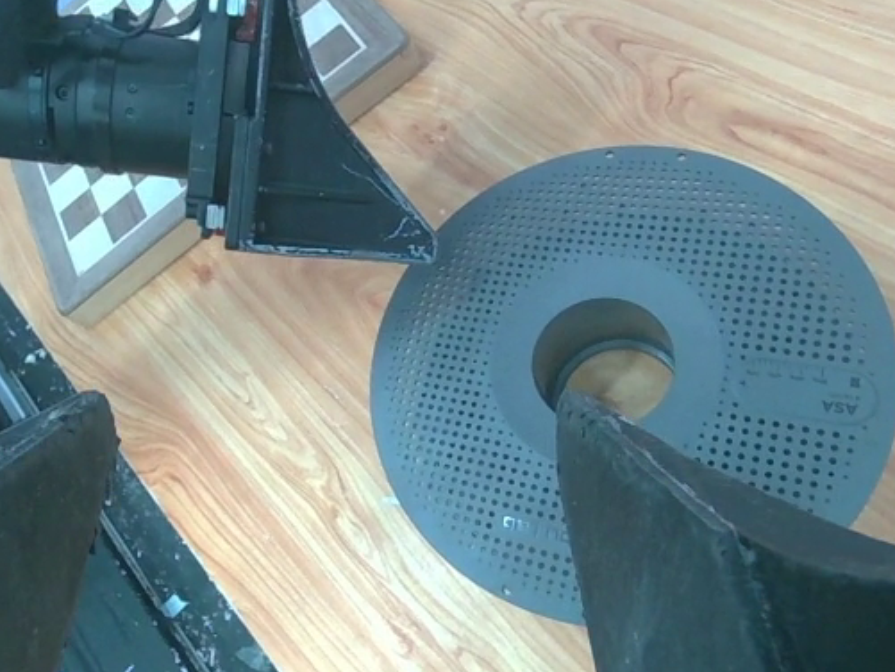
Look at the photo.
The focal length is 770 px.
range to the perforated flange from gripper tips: 21.0 cm
